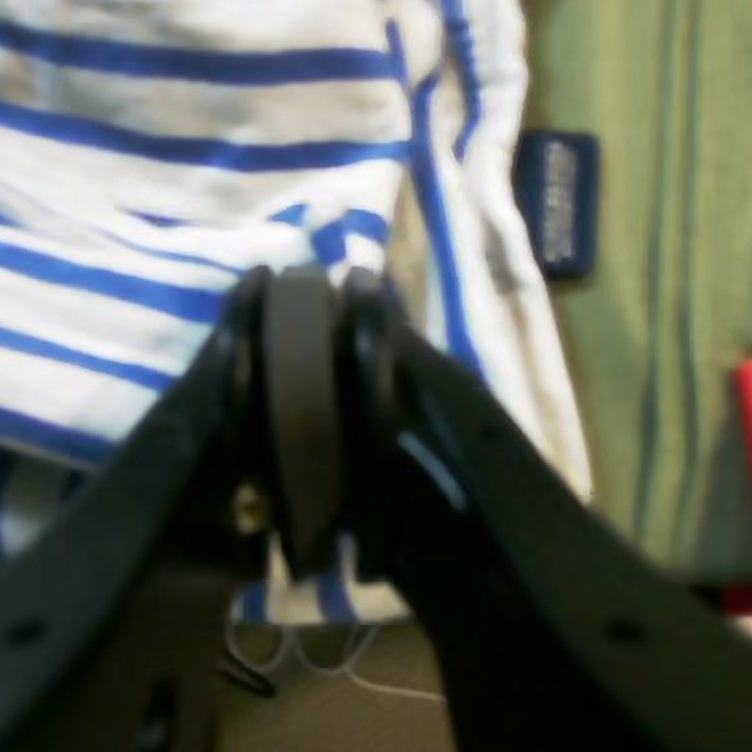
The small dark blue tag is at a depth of 0.16 m.
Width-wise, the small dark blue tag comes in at 0.02 m.
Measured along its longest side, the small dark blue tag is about 0.03 m.
